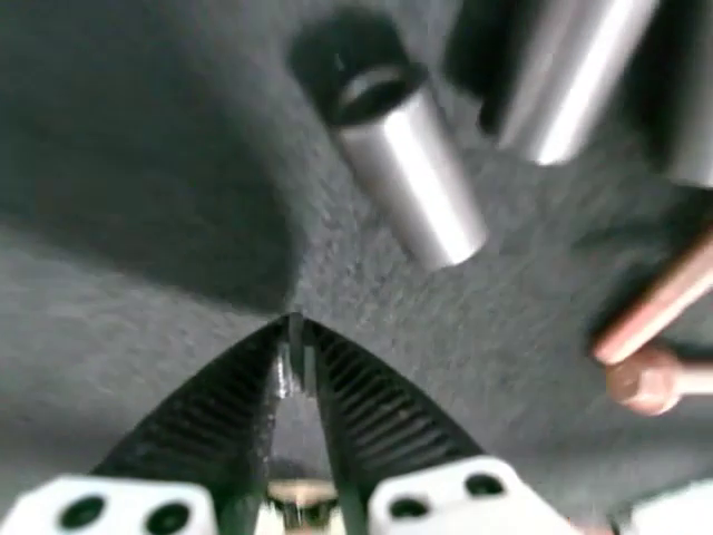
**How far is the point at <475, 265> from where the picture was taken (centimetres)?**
Approx. 11.9 centimetres

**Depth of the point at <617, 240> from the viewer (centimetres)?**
Approx. 11.3 centimetres

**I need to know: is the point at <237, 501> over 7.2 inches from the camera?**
Nope

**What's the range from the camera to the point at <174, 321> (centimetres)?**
Approx. 13.5 centimetres

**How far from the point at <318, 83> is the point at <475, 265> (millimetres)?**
Approx. 57 millimetres

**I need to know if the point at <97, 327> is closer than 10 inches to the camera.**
Yep

